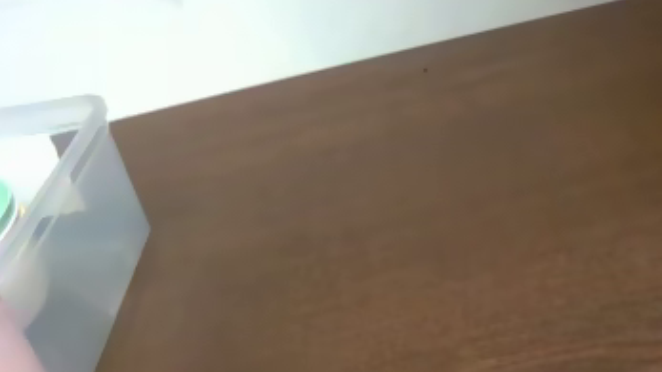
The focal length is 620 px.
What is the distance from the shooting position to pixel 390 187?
1.399 feet

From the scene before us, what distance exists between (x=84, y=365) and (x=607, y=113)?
381 mm

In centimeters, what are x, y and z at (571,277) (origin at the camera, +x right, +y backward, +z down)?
(12.9, -31.8, 4.9)

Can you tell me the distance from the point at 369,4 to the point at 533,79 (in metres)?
0.176

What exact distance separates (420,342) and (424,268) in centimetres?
5.5

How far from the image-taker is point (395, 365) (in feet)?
0.981

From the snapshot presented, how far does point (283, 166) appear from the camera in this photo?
1.586 ft

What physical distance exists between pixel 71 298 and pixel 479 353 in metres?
0.213

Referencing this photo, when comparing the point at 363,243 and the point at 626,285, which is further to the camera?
the point at 363,243

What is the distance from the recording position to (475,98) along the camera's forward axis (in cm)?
50.5

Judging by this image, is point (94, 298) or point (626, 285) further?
point (94, 298)

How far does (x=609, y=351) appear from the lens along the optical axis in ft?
0.897

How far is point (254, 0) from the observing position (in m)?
0.582

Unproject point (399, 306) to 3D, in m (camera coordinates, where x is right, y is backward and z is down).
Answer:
(0.038, -0.332, 0.065)

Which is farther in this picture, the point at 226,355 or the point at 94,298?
the point at 94,298

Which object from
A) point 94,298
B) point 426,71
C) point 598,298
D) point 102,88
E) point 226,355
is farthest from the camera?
point 102,88

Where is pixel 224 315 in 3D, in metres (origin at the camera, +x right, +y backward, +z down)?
(-0.060, -0.359, 0.074)

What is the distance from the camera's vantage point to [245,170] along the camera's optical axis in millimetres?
491

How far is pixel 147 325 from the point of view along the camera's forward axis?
1.211 ft

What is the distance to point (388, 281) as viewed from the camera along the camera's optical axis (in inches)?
13.78

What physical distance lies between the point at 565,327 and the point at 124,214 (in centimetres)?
28.0

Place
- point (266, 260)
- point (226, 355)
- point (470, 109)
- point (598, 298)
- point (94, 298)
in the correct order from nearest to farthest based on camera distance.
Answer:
point (598, 298) → point (226, 355) → point (94, 298) → point (266, 260) → point (470, 109)

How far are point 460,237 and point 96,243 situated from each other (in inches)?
8.33
